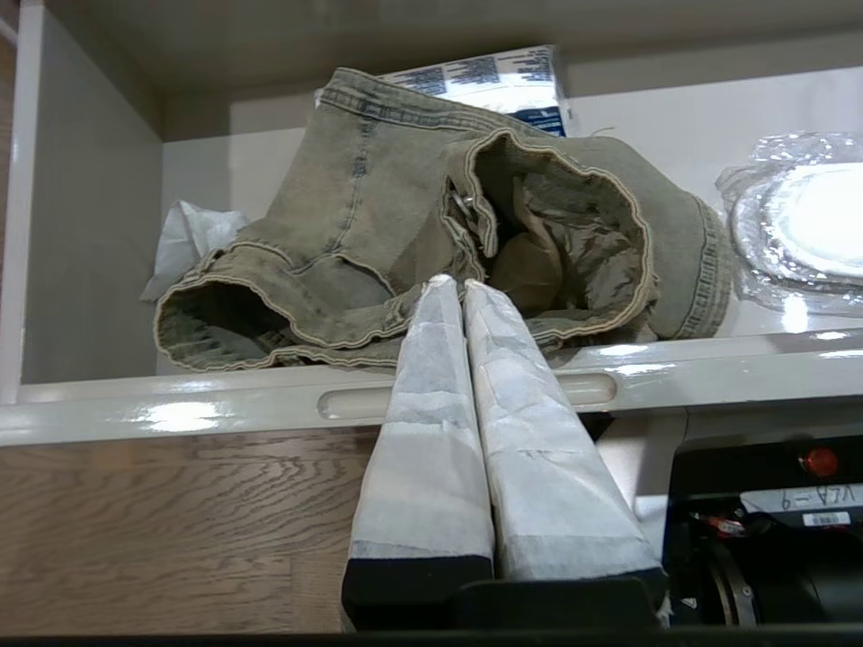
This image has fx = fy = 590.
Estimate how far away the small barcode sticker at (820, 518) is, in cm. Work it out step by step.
Physical span ≈ 4.2 cm
Endpoints: (803, 520), (850, 517)
Span in pixels = √((850 - 803)² + (520 - 517)²) = 47 px
Distance from the camera = focal length · physical span / span in pixels = 590 · 4.2 / 47 = 52.7 cm
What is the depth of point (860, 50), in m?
0.476
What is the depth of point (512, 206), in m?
0.279
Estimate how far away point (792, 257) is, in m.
0.425
